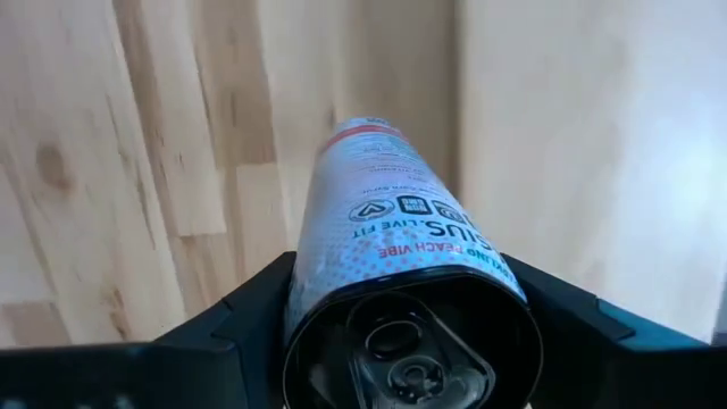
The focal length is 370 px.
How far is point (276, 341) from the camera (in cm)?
7.8
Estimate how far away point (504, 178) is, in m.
0.23
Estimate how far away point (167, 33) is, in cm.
23.3
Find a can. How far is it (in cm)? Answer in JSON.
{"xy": [412, 335], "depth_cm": 7.4}
